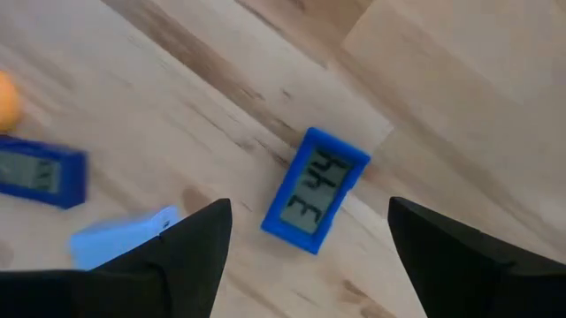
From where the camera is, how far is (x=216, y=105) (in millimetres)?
164

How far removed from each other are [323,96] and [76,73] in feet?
0.490

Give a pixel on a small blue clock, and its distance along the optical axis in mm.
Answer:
[316, 192], 154 mm

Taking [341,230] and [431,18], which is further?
[341,230]

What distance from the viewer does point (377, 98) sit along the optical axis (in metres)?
0.151

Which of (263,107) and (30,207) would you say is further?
(30,207)

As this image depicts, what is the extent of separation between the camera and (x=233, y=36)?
0.509 feet

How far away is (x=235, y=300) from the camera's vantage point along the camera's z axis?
0.612ft

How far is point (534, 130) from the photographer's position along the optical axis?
14.4 centimetres

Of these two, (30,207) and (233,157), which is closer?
(233,157)

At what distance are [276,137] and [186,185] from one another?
64mm

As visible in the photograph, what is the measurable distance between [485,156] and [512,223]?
0.135ft

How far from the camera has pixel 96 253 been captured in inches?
6.38

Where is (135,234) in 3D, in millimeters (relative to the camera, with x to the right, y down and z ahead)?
(-84, 42, 158)

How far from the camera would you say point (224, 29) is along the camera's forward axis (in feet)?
0.509

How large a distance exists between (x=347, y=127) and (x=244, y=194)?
71mm

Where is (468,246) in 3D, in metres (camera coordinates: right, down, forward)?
(0.043, 0.021, 0.068)

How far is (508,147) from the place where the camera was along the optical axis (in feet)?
0.483
